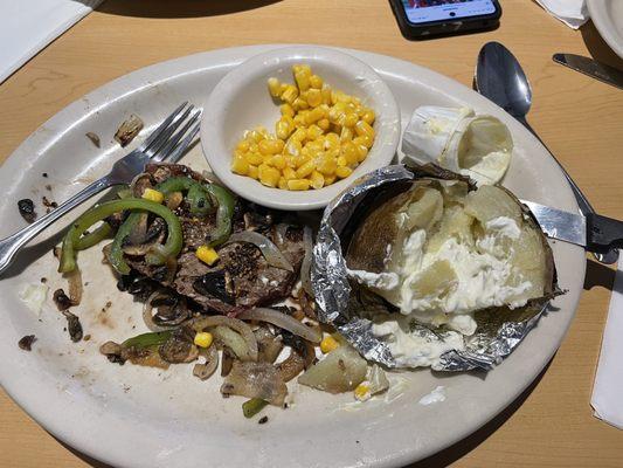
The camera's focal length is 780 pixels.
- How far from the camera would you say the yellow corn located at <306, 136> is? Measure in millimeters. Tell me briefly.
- 495 mm, roughly.
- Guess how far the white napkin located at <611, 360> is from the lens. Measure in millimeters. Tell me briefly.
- About 441 mm.
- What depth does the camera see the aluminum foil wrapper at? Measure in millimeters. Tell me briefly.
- It's roughly 440 mm from the lens.
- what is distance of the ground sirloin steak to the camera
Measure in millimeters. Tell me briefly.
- About 465 mm from the camera.
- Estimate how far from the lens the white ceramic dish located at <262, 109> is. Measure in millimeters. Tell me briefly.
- It's 520 mm away.
